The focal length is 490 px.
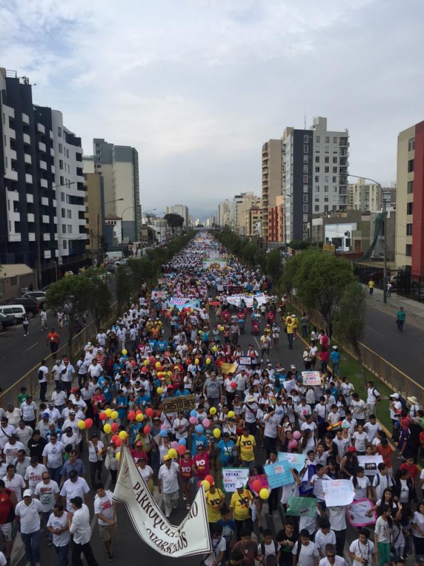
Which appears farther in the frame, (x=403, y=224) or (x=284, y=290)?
(x=403, y=224)

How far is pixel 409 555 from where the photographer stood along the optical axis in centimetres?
772

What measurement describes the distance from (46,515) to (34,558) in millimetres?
811

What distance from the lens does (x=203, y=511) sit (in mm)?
6551

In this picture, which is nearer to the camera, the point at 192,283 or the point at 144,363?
the point at 144,363

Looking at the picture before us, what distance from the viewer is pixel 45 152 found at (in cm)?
5912

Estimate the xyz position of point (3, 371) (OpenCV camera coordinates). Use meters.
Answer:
(-8.67, 3.66, 20.14)

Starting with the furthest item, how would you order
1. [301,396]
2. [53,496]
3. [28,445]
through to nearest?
[301,396] > [28,445] > [53,496]

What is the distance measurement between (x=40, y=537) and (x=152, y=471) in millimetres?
2225

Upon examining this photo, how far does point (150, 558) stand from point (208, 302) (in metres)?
24.0

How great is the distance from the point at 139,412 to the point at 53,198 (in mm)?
56874

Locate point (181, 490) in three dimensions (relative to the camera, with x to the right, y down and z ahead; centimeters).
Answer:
(-63, 427, 999)

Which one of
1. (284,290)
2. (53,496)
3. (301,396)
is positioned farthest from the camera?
(284,290)

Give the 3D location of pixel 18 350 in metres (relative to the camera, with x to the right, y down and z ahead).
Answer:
(-9.68, 3.35, 24.22)

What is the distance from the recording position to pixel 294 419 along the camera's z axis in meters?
11.7

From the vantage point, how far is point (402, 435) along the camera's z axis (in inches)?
420

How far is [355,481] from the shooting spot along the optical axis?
7957 millimetres

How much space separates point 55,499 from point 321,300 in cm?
1730

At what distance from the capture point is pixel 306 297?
74.6ft

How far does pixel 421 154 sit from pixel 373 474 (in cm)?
3776

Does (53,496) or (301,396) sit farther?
(301,396)

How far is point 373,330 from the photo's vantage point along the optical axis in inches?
1069

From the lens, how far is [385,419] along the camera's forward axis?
13820mm
